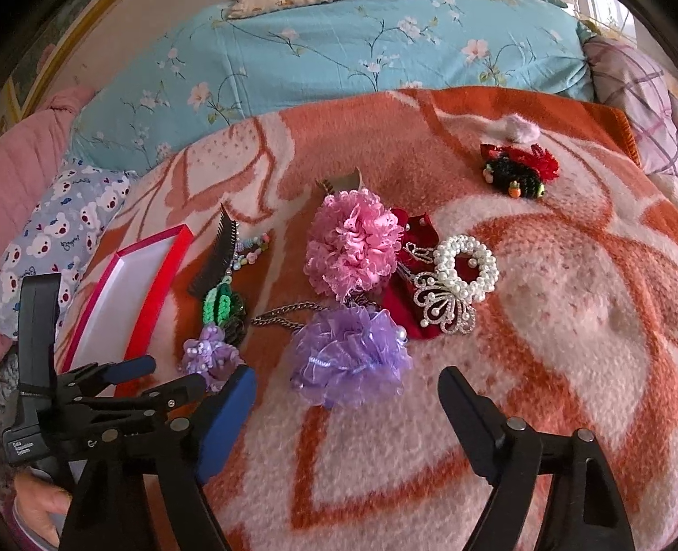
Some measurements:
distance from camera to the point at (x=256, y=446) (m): 0.146
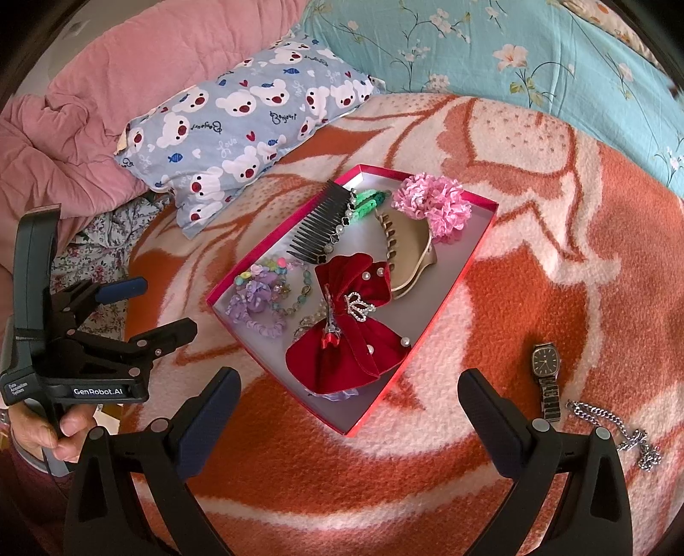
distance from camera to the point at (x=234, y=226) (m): 0.391
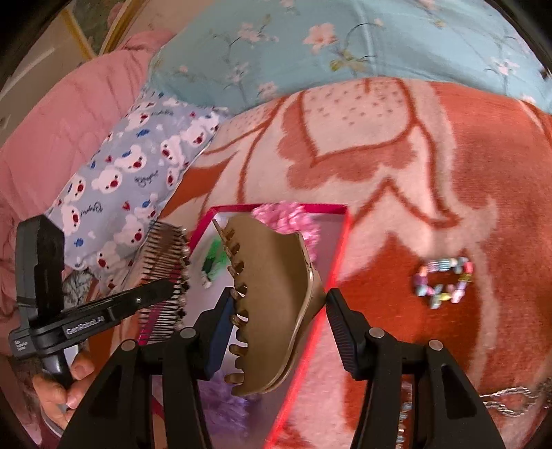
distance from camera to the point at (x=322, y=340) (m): 0.171
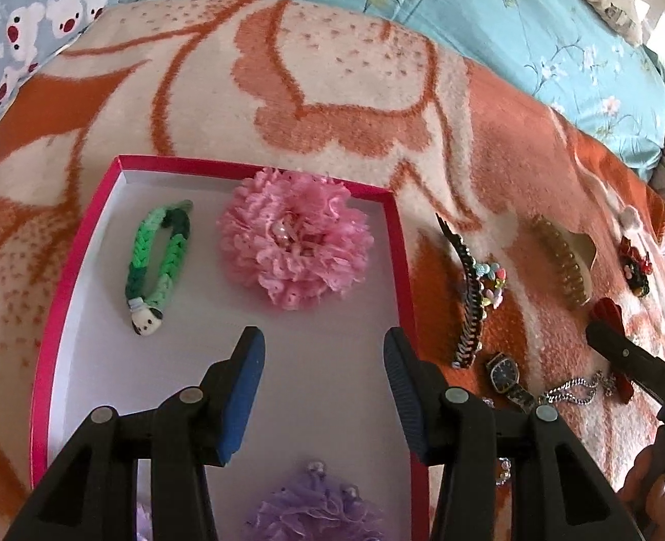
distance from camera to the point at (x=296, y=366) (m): 0.181
